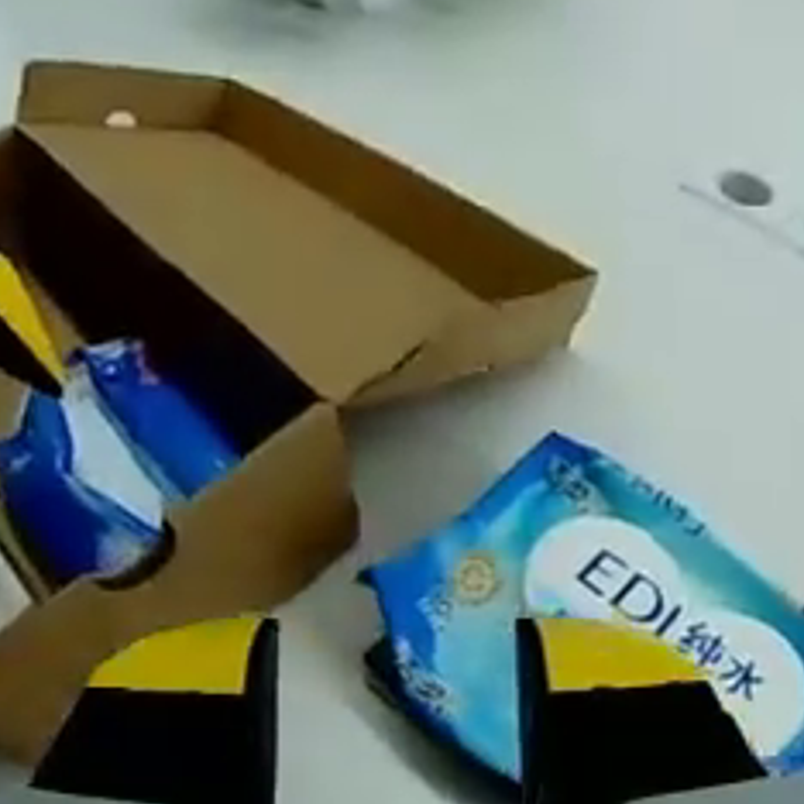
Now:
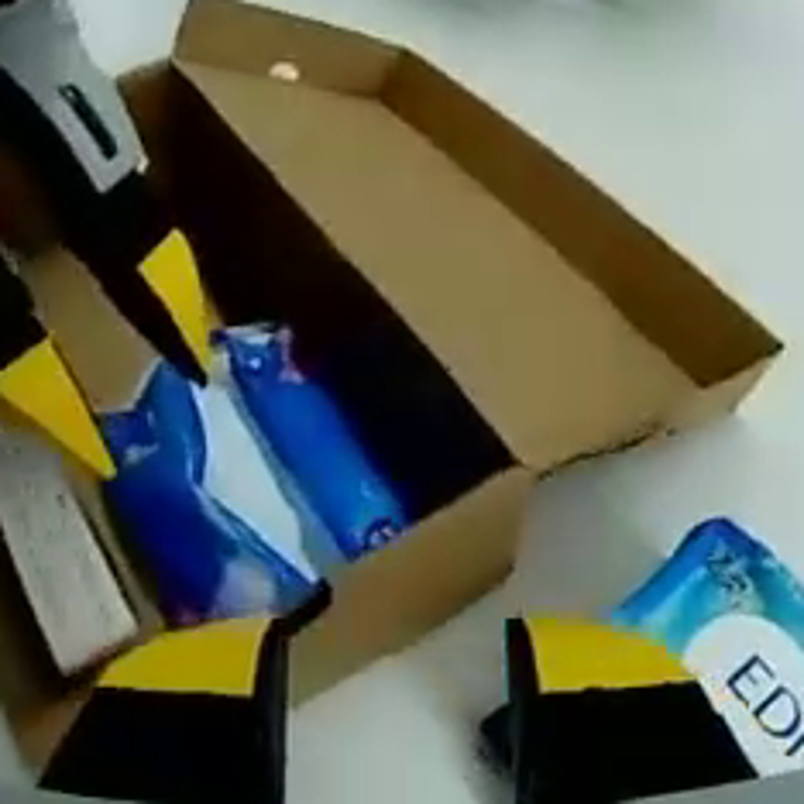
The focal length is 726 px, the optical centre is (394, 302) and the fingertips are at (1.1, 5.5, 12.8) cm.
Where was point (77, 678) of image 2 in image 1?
out of view
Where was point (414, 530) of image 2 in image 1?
[236, 470]
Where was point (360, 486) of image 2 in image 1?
[213, 457]
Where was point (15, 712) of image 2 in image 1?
out of view
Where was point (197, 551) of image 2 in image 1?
[75, 532]
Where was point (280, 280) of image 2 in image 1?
[130, 302]
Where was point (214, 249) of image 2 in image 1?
[69, 285]
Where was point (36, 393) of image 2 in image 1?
out of view
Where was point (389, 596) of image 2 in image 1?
[237, 536]
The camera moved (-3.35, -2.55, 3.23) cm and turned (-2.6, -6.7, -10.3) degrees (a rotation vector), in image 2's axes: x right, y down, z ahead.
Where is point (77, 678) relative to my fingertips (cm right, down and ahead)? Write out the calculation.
Match in image 1: out of view, so can't triangulate
Depth by eye ≈ 17.0 cm
Right of the camera ≈ -8.9 cm
Down from the camera ≈ 10.6 cm
From the fingertips = (right, down, depth) - fingertips = (-8.9, 10.6, 17.0) - (1.1, 5.5, 12.8) = (-10.0, 5.1, 4.2) cm
Between the fingers? no
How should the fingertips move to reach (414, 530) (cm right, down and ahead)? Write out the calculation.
Match in image 1: (236, 470)
Lens distortion: small
With the camera's turn undone = (236, 470) rotated by (2.6, 6.7, 10.3) degrees = (300, 410)
Disparity in y = 410 - 530 = -120 px
Pixels from centre = 410 - 302 = 108 px
Depth = (focal length * move down - pixels from centre * move ahead) / disparity = (726 * (-2.55) - 108 * 3.23) / (-120) = (-1851.3 - 348.84) / (-120) = -2200.14 / (-120) = 18.3 cm
Right of the camera ≈ 0.5 cm
Down from the camera ≈ 6.0 cm
From the fingertips = (right, down, depth) - fingertips = (0.5, 6.0, 18.3) - (1.1, 5.5, 12.8) = (-0.6, 0.5, 5.5) cm
Between the fingers? no
